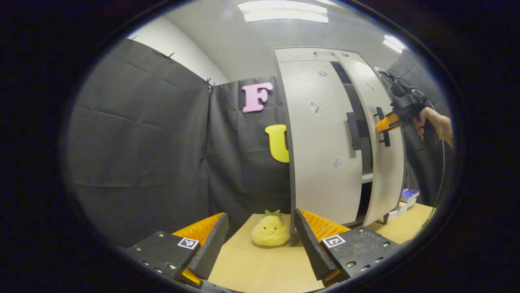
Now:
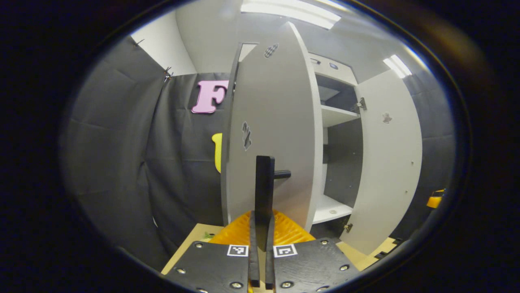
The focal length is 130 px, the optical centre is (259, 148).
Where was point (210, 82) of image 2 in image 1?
[252, 86]
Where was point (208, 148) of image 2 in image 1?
[263, 139]
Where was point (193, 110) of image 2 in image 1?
[244, 110]
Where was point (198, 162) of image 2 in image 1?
[255, 152]
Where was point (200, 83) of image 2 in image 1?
[243, 87]
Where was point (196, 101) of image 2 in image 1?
[245, 102]
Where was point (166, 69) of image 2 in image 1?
[207, 80]
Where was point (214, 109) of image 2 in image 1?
[262, 107]
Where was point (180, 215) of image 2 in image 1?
[236, 206]
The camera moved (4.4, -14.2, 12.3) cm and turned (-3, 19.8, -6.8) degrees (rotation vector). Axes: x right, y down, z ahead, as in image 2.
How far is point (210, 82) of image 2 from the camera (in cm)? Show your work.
Match in image 1: (252, 86)
Lens distortion: too large to triangulate
Estimated depth ≈ 81.7 cm
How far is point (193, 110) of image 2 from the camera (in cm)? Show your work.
Match in image 1: (244, 110)
Lens distortion: too large to triangulate
Estimated depth ≈ 78.9 cm
